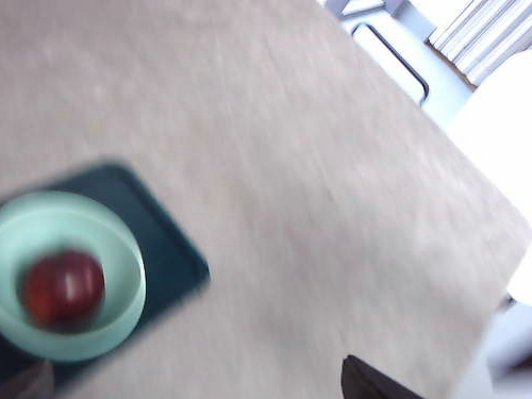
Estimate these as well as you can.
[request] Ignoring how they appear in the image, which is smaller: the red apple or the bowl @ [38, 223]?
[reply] red apple
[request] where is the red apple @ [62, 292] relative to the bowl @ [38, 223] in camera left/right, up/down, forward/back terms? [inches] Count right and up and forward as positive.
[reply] (1.1, -2.1, -1.4)
